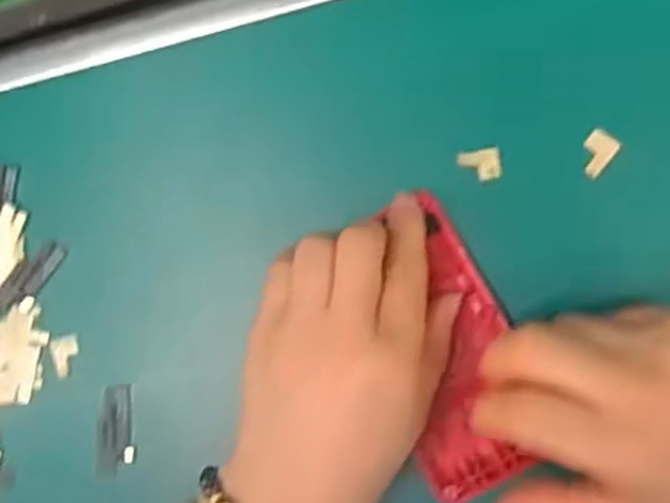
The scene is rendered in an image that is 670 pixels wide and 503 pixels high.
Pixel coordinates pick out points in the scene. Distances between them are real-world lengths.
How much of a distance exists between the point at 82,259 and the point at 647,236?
11.37 inches

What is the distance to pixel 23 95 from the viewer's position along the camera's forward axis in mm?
426

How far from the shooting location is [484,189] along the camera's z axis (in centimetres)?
46.7

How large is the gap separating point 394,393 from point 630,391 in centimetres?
8.7

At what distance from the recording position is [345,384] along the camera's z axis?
32.8 centimetres

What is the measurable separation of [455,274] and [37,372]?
0.202m

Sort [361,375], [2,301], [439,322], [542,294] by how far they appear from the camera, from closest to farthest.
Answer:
1. [361,375]
2. [439,322]
3. [2,301]
4. [542,294]

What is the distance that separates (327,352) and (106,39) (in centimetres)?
19.6

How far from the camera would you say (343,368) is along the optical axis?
0.328 metres

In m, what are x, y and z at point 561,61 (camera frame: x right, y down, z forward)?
(0.118, -0.099, 0.448)

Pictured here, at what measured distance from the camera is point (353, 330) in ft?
1.098

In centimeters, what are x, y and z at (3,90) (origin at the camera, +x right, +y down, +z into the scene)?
(-16.0, -7.8, 43.3)

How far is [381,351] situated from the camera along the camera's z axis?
33.4cm

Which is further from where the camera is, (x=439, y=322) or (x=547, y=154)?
(x=547, y=154)

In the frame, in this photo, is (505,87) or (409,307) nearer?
(409,307)

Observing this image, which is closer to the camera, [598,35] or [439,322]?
[439,322]

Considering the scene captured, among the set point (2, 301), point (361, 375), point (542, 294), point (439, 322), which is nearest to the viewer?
point (361, 375)

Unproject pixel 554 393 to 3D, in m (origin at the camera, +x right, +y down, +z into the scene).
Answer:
(0.076, 0.049, 0.304)

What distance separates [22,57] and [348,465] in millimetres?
248

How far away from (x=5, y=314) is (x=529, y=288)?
0.866 ft

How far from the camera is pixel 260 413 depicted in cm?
34.5

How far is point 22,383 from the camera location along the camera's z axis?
0.430 meters

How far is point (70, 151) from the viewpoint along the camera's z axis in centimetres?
42.5
